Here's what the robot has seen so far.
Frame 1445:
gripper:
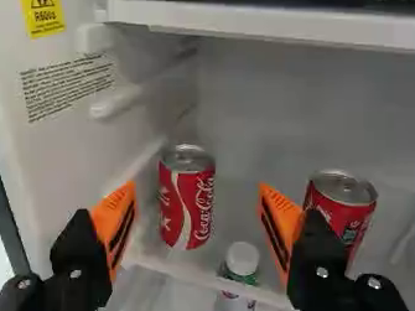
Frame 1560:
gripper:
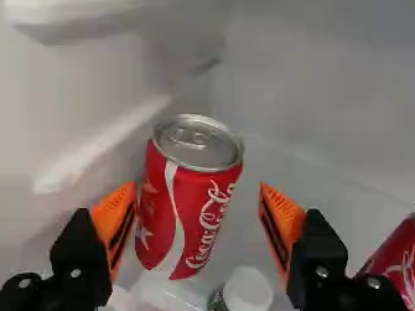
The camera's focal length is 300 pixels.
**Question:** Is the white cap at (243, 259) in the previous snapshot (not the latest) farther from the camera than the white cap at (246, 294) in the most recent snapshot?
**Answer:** Yes.

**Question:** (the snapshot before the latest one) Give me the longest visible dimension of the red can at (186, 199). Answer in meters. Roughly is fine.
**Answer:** 0.11

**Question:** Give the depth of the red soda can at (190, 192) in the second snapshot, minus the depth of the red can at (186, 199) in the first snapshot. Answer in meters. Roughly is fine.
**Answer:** -0.13

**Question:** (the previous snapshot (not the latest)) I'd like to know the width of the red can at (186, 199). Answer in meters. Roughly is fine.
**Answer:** 0.06

